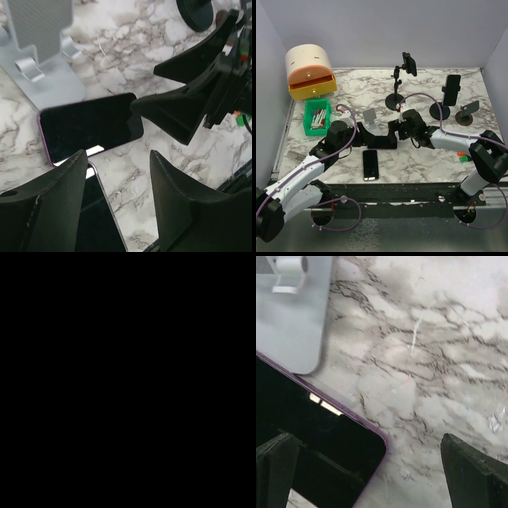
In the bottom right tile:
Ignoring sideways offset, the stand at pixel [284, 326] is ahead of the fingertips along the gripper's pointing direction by 3.7 in.
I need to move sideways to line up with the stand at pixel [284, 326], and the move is 2.4 in left.
